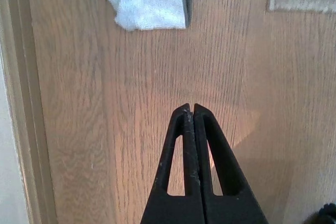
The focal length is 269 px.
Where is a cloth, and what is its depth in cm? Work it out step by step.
Location: (147, 4)
Endpoints: (110, 3), (186, 3)
Apparent size = 186 - 110 = 76 px
Physical size ~ 11.9 cm
Distance from the camera = focal length * physical size / apparent size = 269 * 11.9 / 76 = 42.1 cm
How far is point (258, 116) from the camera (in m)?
0.506
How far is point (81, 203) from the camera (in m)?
0.583
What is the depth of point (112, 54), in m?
0.474
